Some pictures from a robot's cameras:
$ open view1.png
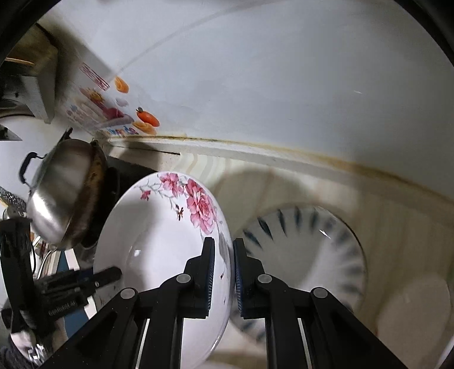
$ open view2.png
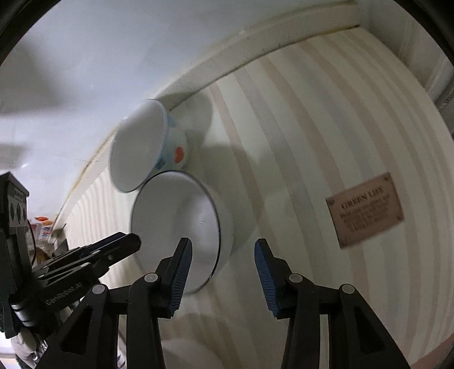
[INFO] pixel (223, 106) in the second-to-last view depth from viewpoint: 0.224 m.
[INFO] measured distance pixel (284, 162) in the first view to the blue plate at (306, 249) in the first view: 0.125 m.
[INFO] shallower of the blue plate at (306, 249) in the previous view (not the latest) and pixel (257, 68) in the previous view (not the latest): Pixel (257, 68) in the previous view (not the latest).
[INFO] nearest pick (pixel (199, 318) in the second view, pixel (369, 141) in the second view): Pixel (369, 141) in the second view.
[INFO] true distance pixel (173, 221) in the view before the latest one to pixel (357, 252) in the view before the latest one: 0.216 m.
